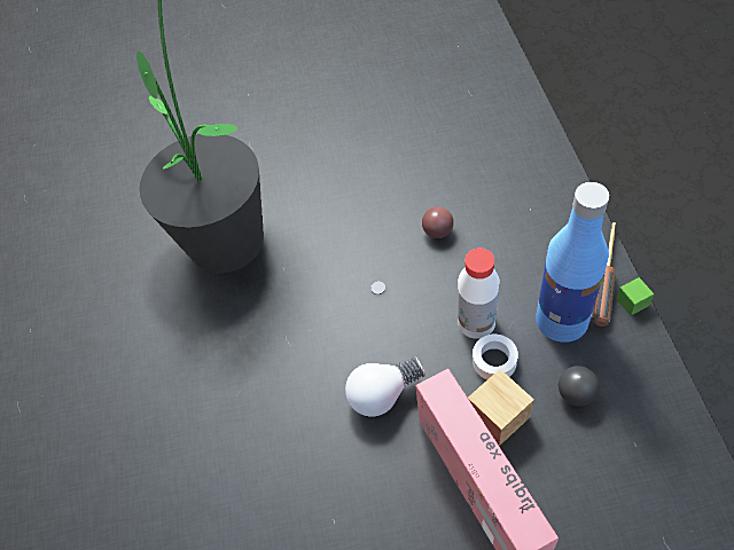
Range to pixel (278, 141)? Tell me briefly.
That's 108.8 centimeters.
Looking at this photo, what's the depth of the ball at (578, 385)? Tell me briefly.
80.3 centimeters.
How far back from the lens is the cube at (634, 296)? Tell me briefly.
Its depth is about 86.9 centimeters.
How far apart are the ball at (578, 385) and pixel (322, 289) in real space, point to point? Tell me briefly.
~32.6 centimeters
